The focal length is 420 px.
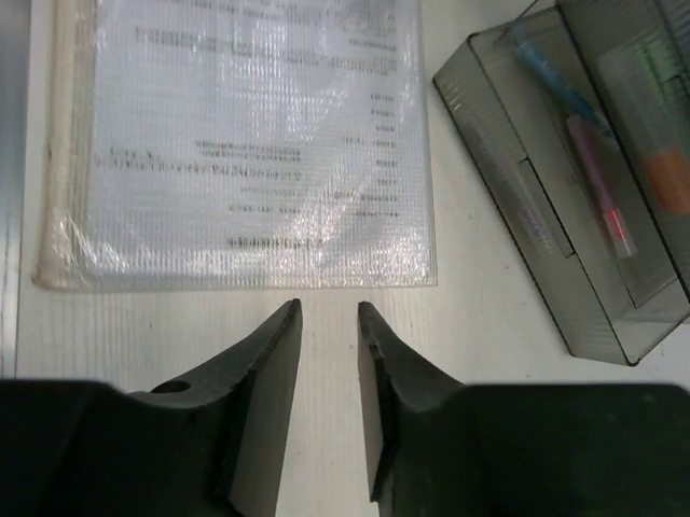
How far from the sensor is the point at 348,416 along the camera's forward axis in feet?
0.886

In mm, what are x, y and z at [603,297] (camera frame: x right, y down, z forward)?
(208, 27, 338)

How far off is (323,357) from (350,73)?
7.68 inches

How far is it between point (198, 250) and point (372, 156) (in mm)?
132

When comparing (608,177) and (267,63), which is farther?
(608,177)

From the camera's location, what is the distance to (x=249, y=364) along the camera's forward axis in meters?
0.089

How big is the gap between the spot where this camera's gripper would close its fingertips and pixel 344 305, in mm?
128

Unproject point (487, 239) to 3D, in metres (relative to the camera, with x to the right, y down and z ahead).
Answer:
(0.106, -0.019, 0.315)

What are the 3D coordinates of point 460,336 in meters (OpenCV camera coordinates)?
(0.082, 0.051, 0.299)

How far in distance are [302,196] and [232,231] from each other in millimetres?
50

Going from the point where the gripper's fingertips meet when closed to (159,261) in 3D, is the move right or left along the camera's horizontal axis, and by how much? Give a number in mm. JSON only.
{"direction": "left", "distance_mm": 102}

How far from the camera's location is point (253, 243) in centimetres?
26.3

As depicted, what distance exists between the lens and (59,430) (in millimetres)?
32

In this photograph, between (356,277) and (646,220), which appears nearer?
(356,277)

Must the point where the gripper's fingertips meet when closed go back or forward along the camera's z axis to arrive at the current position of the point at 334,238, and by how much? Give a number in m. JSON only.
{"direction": "forward", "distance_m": 0.129}

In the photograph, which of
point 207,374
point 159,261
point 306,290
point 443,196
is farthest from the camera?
point 443,196

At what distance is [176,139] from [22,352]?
14.5 centimetres

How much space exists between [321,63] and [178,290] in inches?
7.05

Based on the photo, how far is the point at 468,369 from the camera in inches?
11.75

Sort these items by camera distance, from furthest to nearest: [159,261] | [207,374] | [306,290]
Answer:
[306,290], [159,261], [207,374]

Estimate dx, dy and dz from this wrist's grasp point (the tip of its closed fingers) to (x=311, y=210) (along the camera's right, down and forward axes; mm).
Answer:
(-16, -52, 126)

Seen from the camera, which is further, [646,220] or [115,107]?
[646,220]

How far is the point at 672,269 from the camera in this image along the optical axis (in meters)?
0.295

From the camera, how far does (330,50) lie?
29.1cm

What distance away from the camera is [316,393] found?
266 mm

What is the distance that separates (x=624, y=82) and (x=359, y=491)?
12.25 inches

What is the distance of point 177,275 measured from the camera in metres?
0.248
